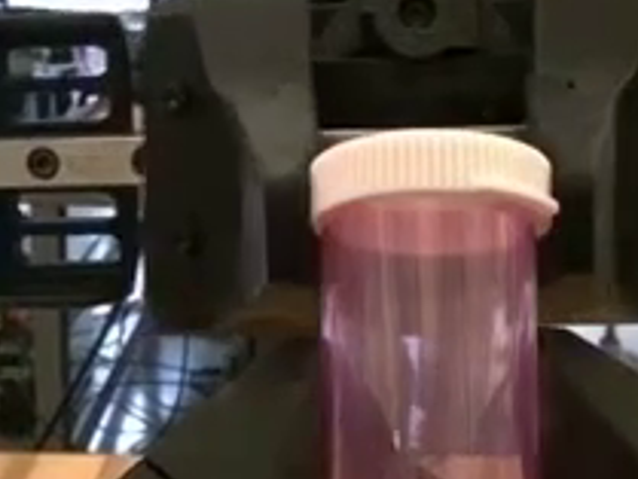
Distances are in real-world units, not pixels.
range the spot at pixel column 294, row 86 to the spot at pixel column 138, row 352 ... 102.8 in
d(the spot at pixel column 175, row 294, the spot at pixel column 169, row 138) ... 1.1 in
distance camera to the spot at pixel column 483, row 254 ... 3.8 in
more distant: the spot at pixel column 398, row 144 or the spot at pixel column 294, row 86 ... the spot at pixel column 294, row 86
the spot at pixel column 68, row 407 distance to camera ... 76.7 in
the spot at pixel column 175, row 294 depth (from camera) ... 6.8 in
the spot at pixel column 169, row 138 distance from viewpoint ... 6.7 in
